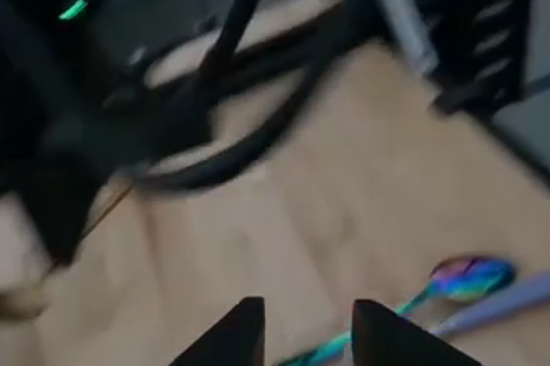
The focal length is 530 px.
Question: Swiping the lilac handle toward the gripper: right or left, from the camera's view?
Answer: left

Question: If the gripper closed right now aiming at the lilac handle, on which side of the lilac handle, from the camera's view, would the gripper close, right or left?
Answer: left

